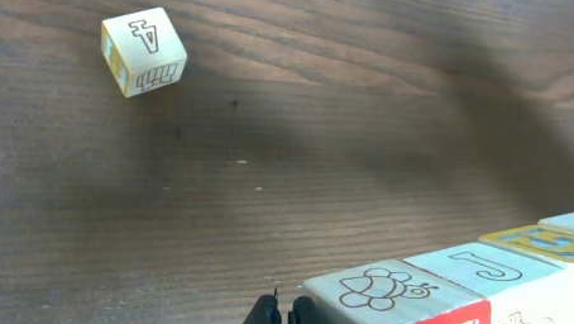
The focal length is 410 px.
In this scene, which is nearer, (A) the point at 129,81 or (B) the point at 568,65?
(A) the point at 129,81

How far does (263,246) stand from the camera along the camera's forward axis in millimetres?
221

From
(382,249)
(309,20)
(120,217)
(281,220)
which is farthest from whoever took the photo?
(309,20)

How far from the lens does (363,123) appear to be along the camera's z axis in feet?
0.896

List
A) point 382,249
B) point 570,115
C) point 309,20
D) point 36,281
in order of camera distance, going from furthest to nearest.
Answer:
point 570,115, point 309,20, point 382,249, point 36,281

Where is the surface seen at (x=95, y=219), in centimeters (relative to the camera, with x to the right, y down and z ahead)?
(-9.0, 2.7, 19.1)

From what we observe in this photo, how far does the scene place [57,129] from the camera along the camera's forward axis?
0.643 feet

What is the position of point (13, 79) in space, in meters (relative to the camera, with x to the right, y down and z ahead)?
(-0.130, -0.039, 0.194)

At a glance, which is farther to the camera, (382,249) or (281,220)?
(382,249)

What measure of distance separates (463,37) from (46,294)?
1.118 feet

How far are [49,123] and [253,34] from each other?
4.99 inches

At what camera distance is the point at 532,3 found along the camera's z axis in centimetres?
40.1

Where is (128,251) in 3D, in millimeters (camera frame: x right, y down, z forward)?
(-75, 42, 193)

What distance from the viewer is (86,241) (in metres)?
0.187

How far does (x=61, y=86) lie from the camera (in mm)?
202

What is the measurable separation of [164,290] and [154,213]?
0.038 metres

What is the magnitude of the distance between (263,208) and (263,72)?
3.30 inches

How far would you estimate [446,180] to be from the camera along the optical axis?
0.950 ft

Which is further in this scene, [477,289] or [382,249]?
[382,249]

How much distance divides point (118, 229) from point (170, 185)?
0.108 feet

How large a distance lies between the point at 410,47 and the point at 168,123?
7.61 inches

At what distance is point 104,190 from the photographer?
19.7 cm

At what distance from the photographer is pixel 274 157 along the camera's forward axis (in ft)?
0.784
